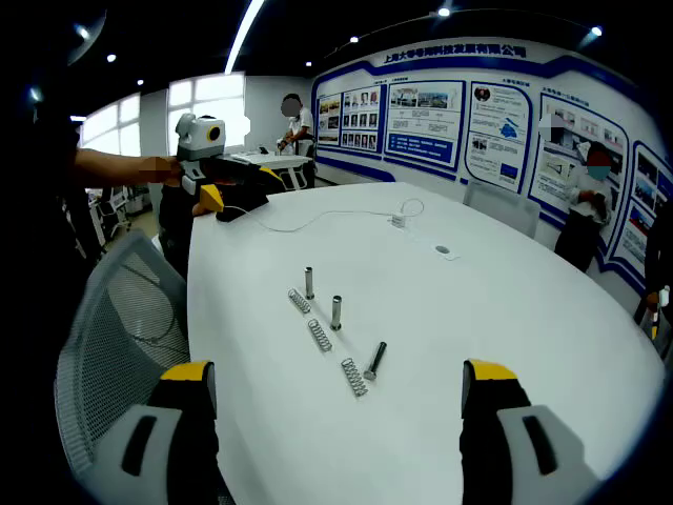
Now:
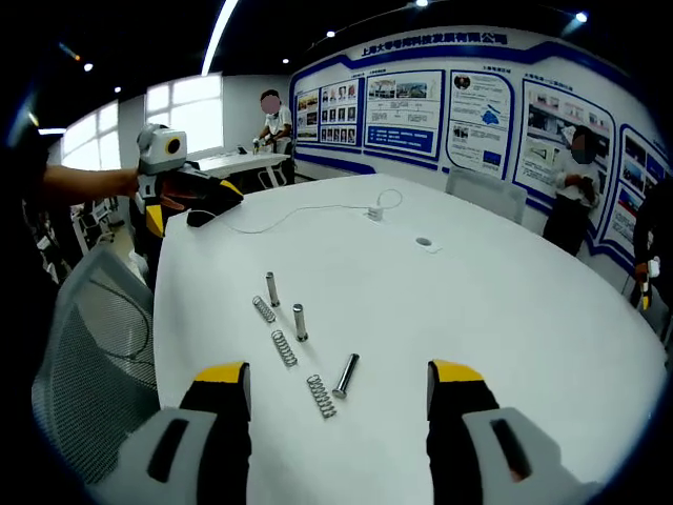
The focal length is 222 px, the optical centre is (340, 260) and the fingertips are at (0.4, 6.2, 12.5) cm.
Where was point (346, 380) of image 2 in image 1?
[376, 364]
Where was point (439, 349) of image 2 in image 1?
[459, 348]
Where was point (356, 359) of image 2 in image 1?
[384, 346]
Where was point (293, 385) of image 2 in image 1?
[328, 367]
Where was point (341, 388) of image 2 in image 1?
[371, 371]
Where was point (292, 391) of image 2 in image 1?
[327, 373]
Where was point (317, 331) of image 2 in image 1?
[349, 322]
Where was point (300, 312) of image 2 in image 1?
[338, 303]
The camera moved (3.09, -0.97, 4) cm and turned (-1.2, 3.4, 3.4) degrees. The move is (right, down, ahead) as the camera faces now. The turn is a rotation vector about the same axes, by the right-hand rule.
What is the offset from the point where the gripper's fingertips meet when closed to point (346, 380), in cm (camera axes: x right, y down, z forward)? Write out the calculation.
Same point in image 1: (376, 364)
Lens distortion: too large to triangulate
Depth by eye: about 22.2 cm
Right of the camera: about 0.7 cm
Down from the camera: about 13.3 cm
From the fingertips = (right, down, depth) - fingertips = (0.7, 13.3, 22.2) - (0.4, 6.2, 12.5) = (0.3, 7.1, 9.7) cm
Between the fingers? no
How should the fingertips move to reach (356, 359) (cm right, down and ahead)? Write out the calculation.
Same point in image 1: (384, 346)
Lens distortion: small
With the camera's turn undone = (384, 346) rotated by (1.2, -3.4, -3.4) degrees = (375, 338)
Shift in y = 338 - 359 = -21 px
Pixels from centre = 338 - 260 = 78 px
Depth = (focal length * move down - pixels from centre * move ahead) / shift = (222 * (-0.97) - 78 * 4) / (-21) = (-215.34 - 312) / (-21) = -527.34 / (-21) = 25.1 cm
Right of the camera: about 2.0 cm
Down from the camera: about 12.0 cm
From the fingertips = (right, down, depth) - fingertips = (2.0, 12.0, 25.1) - (0.4, 6.2, 12.5) = (1.6, 5.8, 12.6) cm
Between the fingers? no
